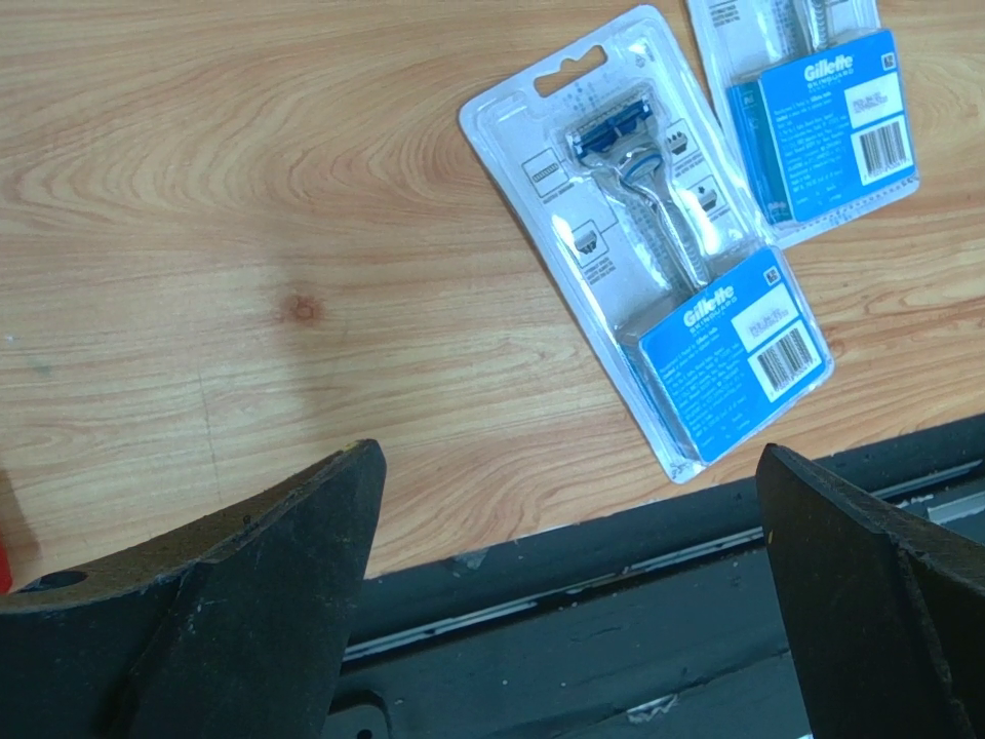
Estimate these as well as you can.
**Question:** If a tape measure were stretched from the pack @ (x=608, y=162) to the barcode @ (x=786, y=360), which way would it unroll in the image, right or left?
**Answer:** right

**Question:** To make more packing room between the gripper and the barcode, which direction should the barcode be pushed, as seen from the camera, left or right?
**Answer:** right

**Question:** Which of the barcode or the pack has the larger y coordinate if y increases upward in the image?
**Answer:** the pack

